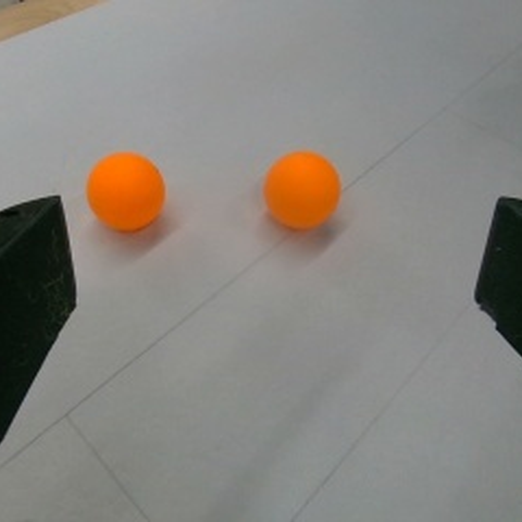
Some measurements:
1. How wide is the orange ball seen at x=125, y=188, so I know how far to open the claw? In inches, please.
~1.5 inches
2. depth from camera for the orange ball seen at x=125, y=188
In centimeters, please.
~23.1 centimeters
